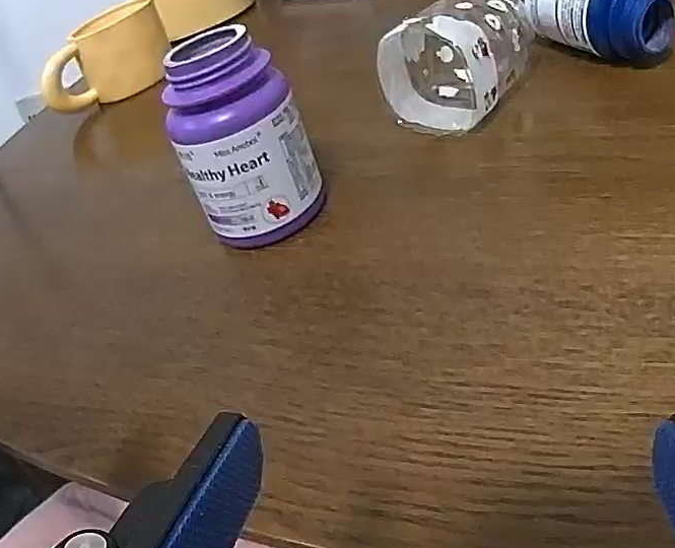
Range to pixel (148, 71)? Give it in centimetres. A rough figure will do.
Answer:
56 cm.
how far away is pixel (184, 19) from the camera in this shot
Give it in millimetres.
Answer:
650 mm.
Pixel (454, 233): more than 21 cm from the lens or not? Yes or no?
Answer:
Yes.
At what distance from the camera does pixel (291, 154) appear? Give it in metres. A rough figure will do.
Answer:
0.29 m.
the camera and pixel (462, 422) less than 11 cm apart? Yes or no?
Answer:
No.
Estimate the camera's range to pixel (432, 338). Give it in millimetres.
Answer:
237 mm.
